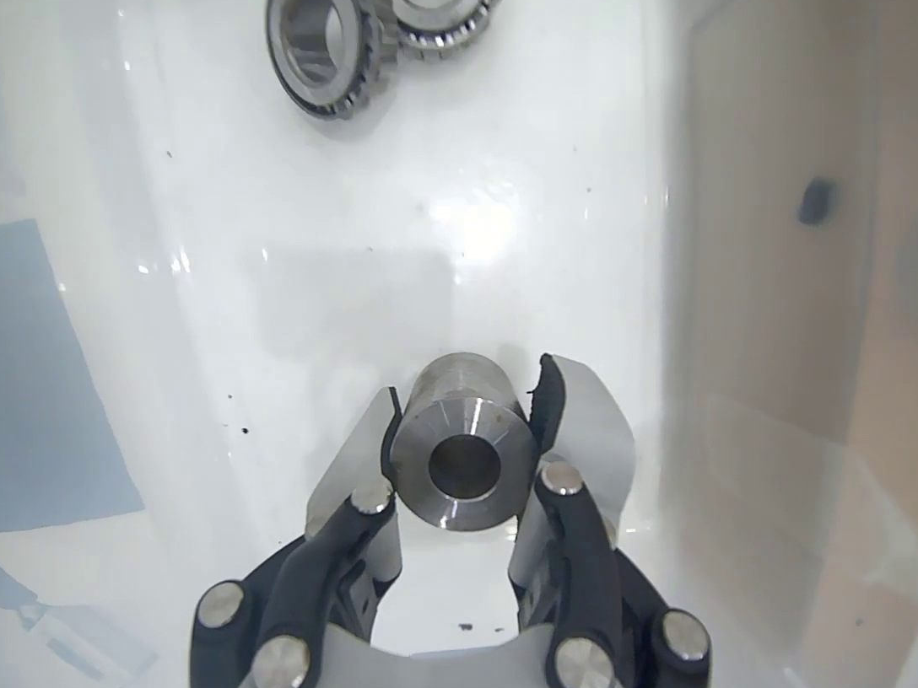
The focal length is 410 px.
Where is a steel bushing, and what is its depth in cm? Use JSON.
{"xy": [460, 459], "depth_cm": 10.1}
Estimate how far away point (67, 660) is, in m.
0.200
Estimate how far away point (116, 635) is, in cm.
19.3
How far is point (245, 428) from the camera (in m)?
0.157
